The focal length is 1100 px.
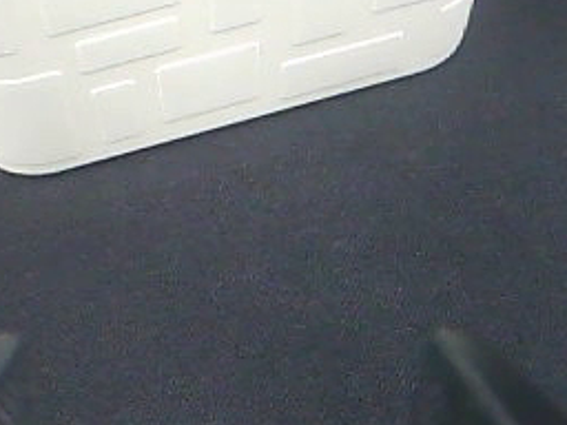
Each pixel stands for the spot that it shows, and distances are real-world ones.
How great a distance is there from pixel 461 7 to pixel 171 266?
0.135 meters

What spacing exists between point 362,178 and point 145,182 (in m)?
0.079

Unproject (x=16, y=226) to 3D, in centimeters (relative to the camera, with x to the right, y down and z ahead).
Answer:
(-9.5, 0.5, 39.0)

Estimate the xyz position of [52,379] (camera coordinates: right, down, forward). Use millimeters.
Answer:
(-74, 54, 358)

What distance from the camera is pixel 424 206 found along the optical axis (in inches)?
15.51

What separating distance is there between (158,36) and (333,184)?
9.0 centimetres

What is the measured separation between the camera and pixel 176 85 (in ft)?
1.224

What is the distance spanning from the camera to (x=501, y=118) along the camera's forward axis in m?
0.415

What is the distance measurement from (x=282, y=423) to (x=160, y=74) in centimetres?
11.9

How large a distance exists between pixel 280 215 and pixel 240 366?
0.059 metres

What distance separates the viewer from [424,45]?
0.398 m

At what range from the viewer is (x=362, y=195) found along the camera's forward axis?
0.396 meters

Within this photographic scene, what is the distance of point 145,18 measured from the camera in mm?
338

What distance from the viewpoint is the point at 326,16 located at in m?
0.366

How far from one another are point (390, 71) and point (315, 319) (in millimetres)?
100

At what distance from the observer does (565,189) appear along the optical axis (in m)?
0.398

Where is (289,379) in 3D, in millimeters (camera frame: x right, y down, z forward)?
(2, 53, 357)

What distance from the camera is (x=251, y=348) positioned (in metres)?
0.363
